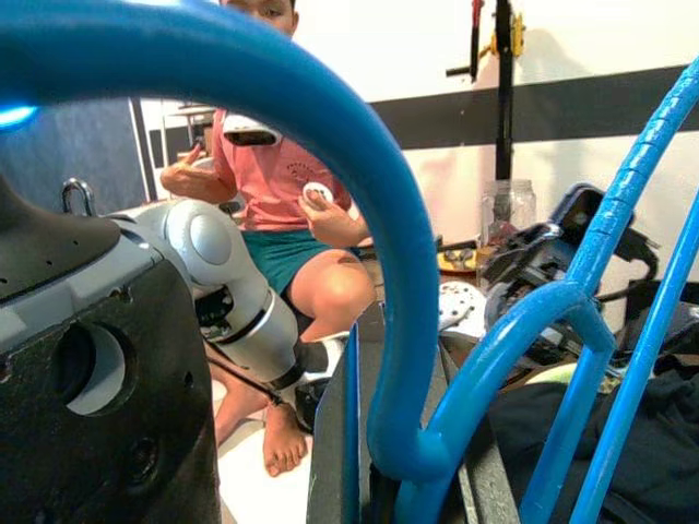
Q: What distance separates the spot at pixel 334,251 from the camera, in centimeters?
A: It's roughly 97.6 cm from the lens.
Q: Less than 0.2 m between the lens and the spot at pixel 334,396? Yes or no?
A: yes
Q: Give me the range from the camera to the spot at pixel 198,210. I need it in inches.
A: Around 12.2 in.
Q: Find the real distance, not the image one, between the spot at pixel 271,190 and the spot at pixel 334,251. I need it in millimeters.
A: Close to 226 mm.
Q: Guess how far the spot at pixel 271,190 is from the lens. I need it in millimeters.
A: Depth: 1055 mm.
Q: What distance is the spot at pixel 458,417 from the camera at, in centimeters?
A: About 6.1 cm.
